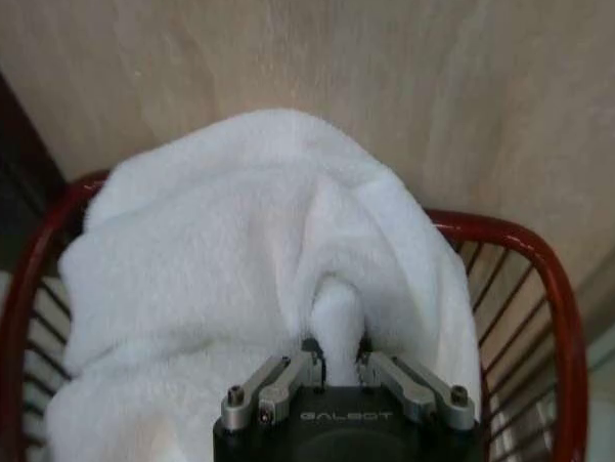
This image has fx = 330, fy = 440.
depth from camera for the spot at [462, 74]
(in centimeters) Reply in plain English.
The camera sees the spot at [462, 74] at a depth of 18.0 cm.
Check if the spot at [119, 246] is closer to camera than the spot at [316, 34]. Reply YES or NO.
NO
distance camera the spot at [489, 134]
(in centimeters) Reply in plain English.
The camera's distance to the spot at [489, 134] comes out to 20.0 cm.
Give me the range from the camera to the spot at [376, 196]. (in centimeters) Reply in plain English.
Measured from the camera, the spot at [376, 196] is 20.5 cm away.
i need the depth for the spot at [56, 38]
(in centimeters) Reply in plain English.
From the viewpoint of this photo, the spot at [56, 38] is 19.8 cm away.
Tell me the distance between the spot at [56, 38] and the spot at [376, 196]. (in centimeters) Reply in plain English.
The spot at [56, 38] and the spot at [376, 196] are 20.1 cm apart.
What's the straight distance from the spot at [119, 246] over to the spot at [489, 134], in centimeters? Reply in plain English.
Going straight from the spot at [119, 246] to the spot at [489, 134] covers 23.8 cm.
